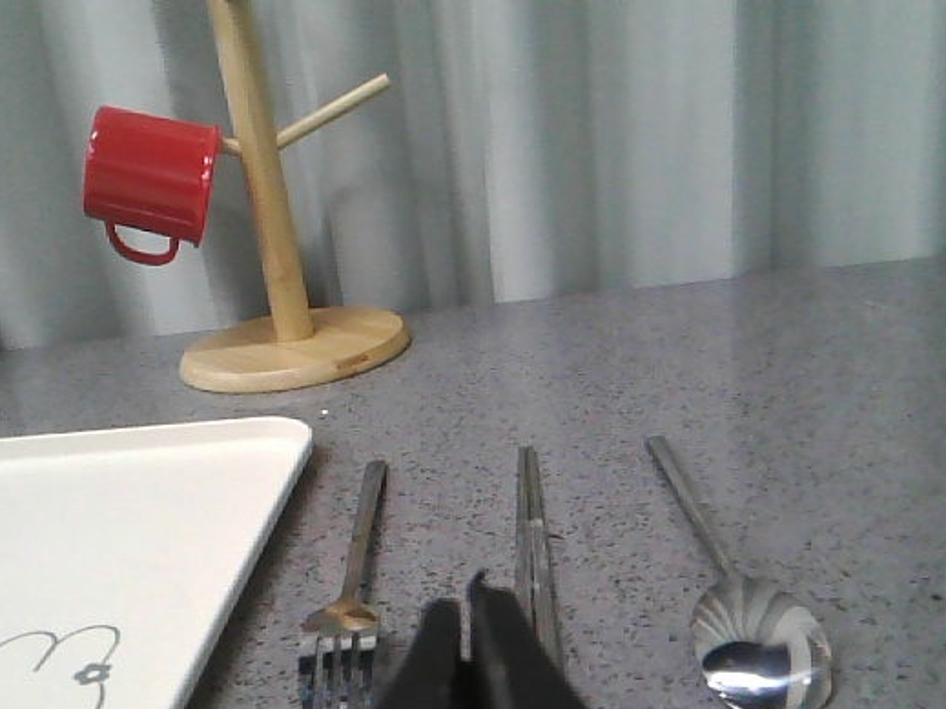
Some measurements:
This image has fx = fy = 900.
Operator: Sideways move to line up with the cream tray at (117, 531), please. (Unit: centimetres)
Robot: The sideways correction needed to align the end effector with the cream tray at (117, 531) is 14.8 cm left.
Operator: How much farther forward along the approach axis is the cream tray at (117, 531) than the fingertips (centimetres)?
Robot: Looking down the gripper's axis, the fingertips are behind the cream tray at (117, 531) by 24.2 cm.
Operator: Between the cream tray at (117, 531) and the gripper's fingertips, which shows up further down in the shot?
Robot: The gripper's fingertips are further down in the shot.
